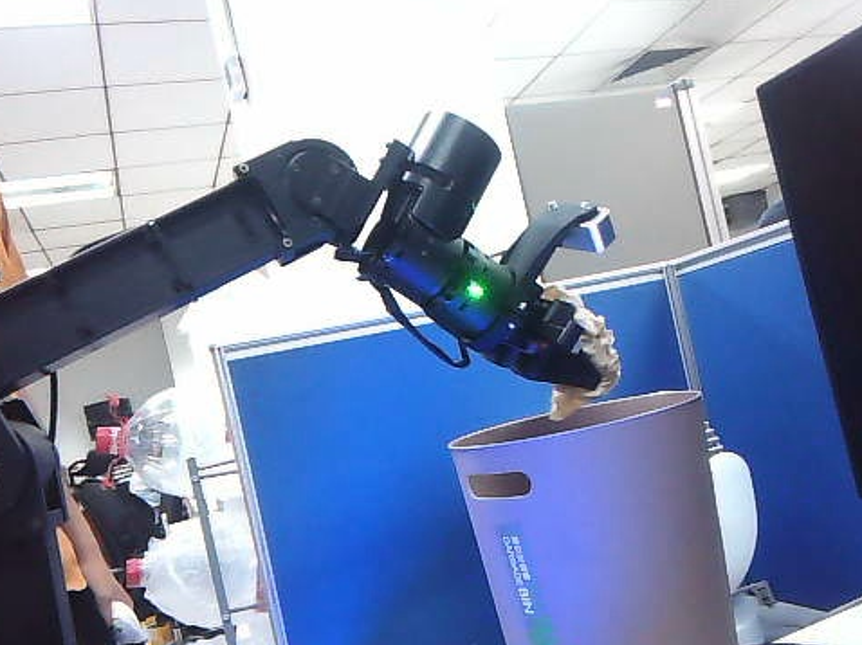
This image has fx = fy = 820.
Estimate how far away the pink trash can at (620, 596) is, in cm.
59.4
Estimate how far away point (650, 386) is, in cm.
108.5
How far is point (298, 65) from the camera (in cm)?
208.2
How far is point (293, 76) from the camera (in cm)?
207.4
